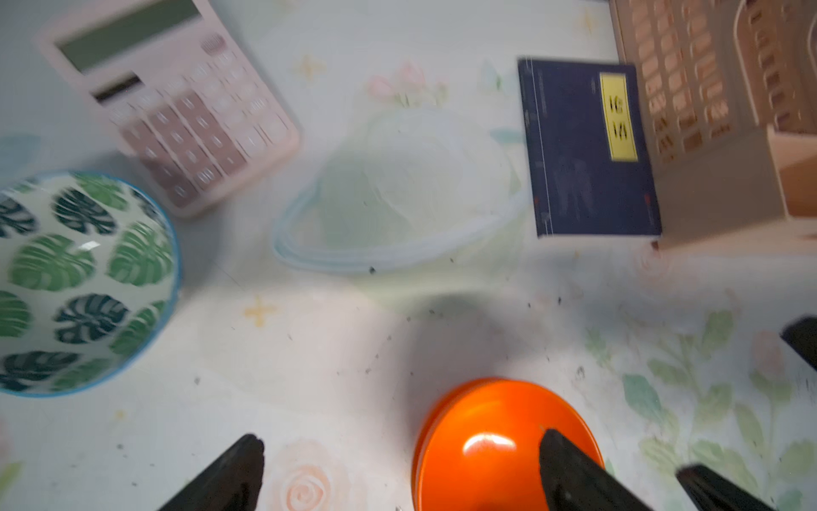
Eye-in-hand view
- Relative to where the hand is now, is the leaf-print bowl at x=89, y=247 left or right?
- Left.
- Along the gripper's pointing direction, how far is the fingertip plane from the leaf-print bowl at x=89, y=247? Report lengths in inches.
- Approx. 5 inches.
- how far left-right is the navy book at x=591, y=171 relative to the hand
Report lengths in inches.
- 8 inches to the right.
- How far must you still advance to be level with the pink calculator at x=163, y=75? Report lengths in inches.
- Approx. 8 inches.
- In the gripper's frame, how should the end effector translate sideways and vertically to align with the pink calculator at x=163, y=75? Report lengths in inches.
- 7 inches to the left / 5 inches up.
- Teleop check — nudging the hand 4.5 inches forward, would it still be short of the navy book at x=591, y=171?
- Yes.
